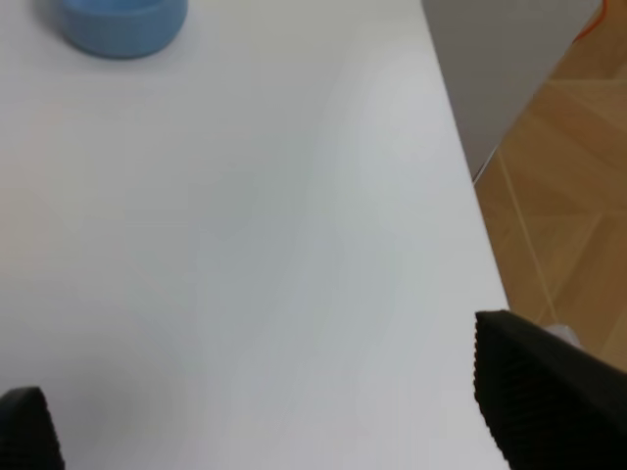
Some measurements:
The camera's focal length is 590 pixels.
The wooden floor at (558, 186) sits 142 centimeters from the camera.
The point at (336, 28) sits 49 centimeters from the camera.
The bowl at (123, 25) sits 43 centimeters from the camera.
